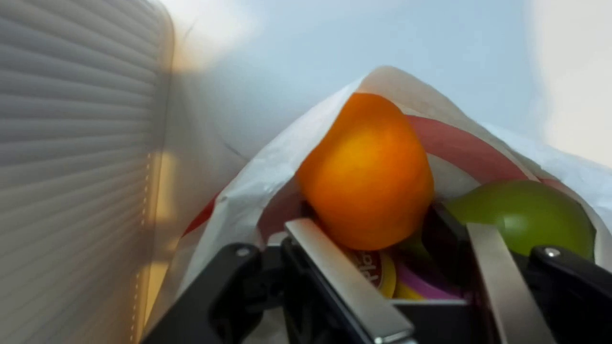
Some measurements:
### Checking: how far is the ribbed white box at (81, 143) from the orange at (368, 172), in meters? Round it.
Around 0.11 meters.

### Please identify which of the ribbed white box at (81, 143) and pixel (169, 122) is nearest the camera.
The ribbed white box at (81, 143).

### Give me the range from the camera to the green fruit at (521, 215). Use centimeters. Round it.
Around 17 centimeters.

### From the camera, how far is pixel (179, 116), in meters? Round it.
Around 0.21 meters.

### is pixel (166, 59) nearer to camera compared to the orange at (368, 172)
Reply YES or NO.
NO.

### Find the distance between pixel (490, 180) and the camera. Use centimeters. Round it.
Around 21 centimeters.

